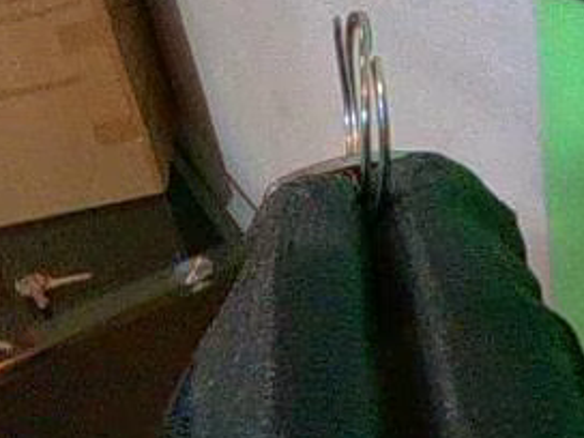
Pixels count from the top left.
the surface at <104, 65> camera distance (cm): 65
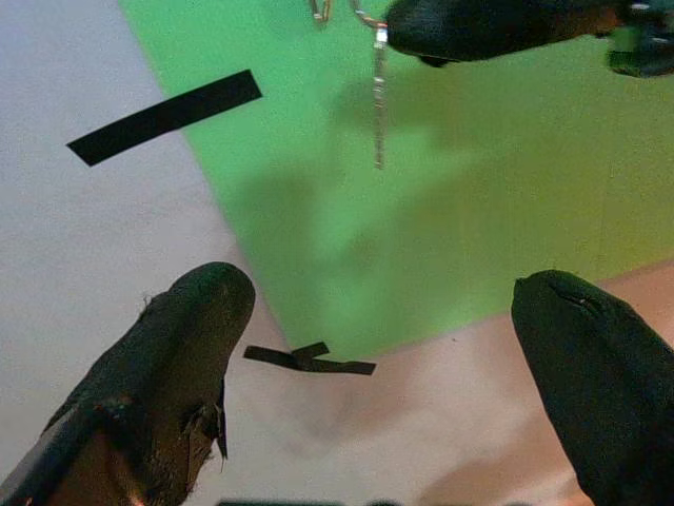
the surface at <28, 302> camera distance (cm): 30
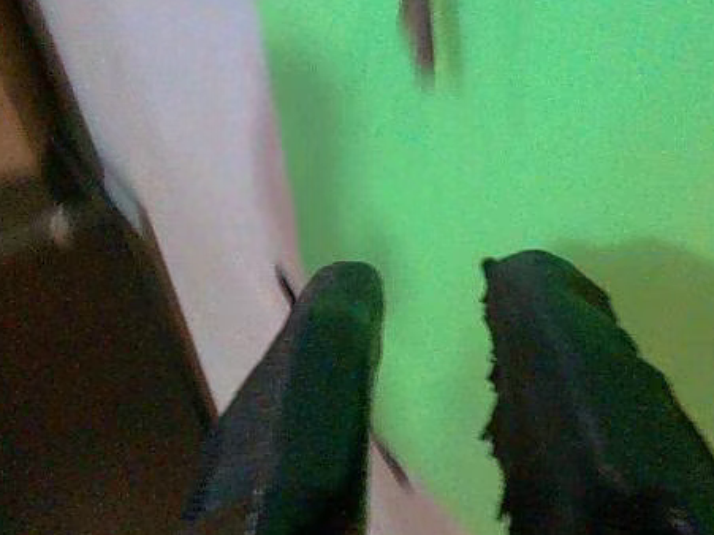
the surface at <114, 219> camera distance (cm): 57
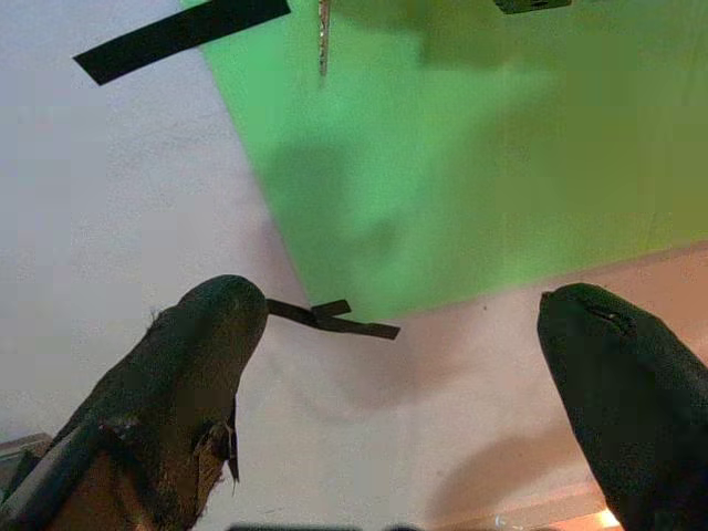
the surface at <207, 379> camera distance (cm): 7
